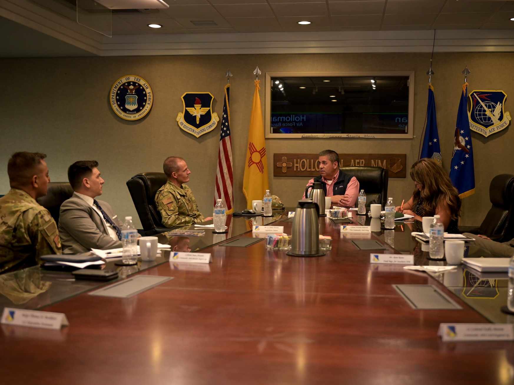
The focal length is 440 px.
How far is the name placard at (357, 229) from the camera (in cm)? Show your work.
Endpoints: (340, 228), (371, 229)
Real size ≈ 19.1 cm
Size in pixels = √((371 - 340)² + (229 - 228)²) = 31 px
Distance from the camera = focal length × real size / size in pixels = 440 × 19.1 / 31 = 271.1 cm
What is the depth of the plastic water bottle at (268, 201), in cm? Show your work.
Endpoints: (267, 189), (267, 216)
Real size ≈ 22.3 cm
Size in pixels = 216 - 189 = 27 px
Distance from the camera = focal length × real size / size in pixels = 440 × 22.3 / 27 = 363.4 cm
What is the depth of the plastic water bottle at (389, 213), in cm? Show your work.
Endpoints: (390, 197), (389, 229)
Real size ≈ 21.1 cm
Size in pixels = √((390 - 389)² + (229 - 197)²) = 32 px
Distance from the camera = focal length × real size / size in pixels = 440 × 21.1 / 32 = 290.1 cm
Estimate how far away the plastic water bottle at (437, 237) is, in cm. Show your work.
Endpoints: (436, 214), (436, 259)
Real size ≈ 19.0 cm
Size in pixels = 259 - 214 = 45 px
Distance from the camera = focal length × real size / size in pixels = 440 × 19.0 / 45 = 185.8 cm
